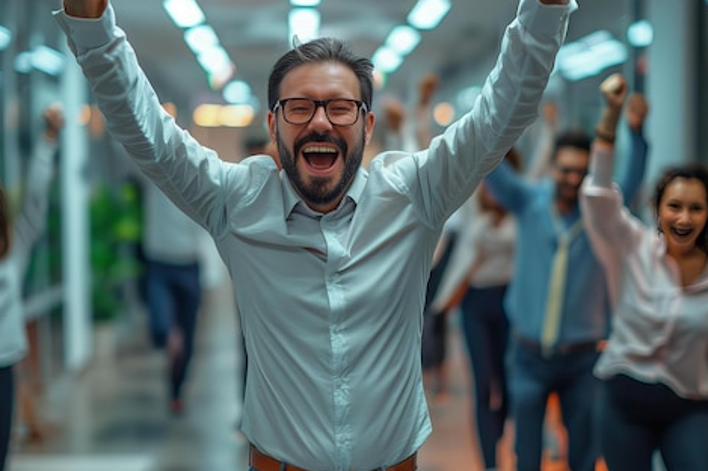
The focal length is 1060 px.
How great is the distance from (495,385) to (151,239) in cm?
313

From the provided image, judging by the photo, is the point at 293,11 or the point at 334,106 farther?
the point at 293,11

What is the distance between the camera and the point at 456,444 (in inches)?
250

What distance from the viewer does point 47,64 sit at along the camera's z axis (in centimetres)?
820

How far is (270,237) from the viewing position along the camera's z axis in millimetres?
2118

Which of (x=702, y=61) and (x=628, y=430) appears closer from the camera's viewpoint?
(x=628, y=430)

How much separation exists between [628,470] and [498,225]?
226 cm

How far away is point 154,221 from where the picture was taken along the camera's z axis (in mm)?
7450

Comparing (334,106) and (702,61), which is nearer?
(334,106)

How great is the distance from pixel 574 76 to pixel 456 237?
4.99 ft

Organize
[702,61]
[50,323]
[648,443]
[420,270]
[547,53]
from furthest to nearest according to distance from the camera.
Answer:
[50,323], [702,61], [648,443], [420,270], [547,53]

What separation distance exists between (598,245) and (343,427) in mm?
1728

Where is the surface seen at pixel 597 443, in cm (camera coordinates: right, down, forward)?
(91, 78, 403)

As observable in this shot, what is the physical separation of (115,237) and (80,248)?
147 cm

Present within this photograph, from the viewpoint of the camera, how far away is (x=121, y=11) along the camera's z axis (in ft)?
25.4

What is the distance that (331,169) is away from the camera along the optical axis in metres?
2.06

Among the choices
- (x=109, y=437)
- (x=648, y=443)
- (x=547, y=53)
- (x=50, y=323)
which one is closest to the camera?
(x=547, y=53)

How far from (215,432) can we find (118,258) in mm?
4328

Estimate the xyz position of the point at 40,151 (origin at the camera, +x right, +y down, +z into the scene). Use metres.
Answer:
(-1.36, -0.36, 4.57)

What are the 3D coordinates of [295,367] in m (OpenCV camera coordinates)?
(-0.12, 0.26, 2.11)

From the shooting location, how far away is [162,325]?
725 cm

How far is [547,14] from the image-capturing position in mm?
1803

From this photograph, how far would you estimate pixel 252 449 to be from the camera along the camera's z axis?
225cm
